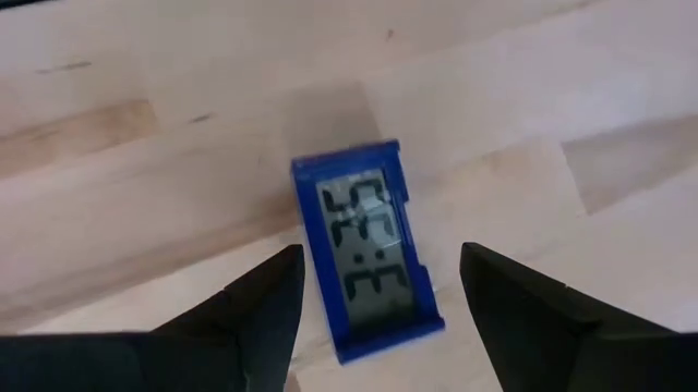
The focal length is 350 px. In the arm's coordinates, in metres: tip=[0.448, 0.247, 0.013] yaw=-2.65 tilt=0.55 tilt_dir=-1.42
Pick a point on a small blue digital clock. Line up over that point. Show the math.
Small blue digital clock: pixel (378, 301)
Going straight down, the gripper lands at: (390, 256)
Error right in the image ≈ -0.003 m
Error up in the image ≈ -0.013 m
Image right, in the arm's axes = (cos(yaw), sin(yaw)) = (cos(-2.65), sin(-2.65)) = (-0.882, -0.472)
Image up, in the arm's axes = (-sin(yaw), cos(yaw)) = (0.472, -0.882)
Move = error right × image right + error up × image up = -0.003 × (-0.882, -0.472) + (-0.013) × (0.472, -0.882) = (-0.003, 0.013) m
Goal = tip + move = (0.448, 0.247) + (-0.003, 0.013) = (0.445, 0.260) m
Distance to move = √((-0.003)² + 0.013²) = 0.013 m
Already lined up (within 0.02 m)? 0.013 < 0.02, so yes
